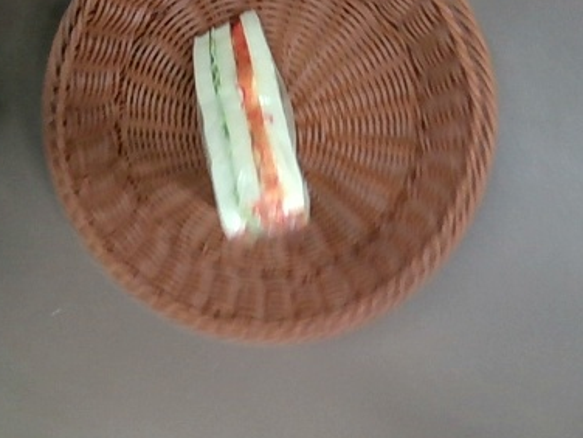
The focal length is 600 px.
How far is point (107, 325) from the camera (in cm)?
50.5
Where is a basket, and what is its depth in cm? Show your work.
Position in the image: (112, 42)
Endpoints: (44, 113), (495, 113)
Span in the image = 495 - 44 = 451 px
Actual span ≈ 29.4 cm
Distance from the camera = focal length · actual span / span in the image = 600 · 29.4 / 451 = 39.1 cm
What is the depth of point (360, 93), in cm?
42.0
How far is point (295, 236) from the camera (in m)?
0.457
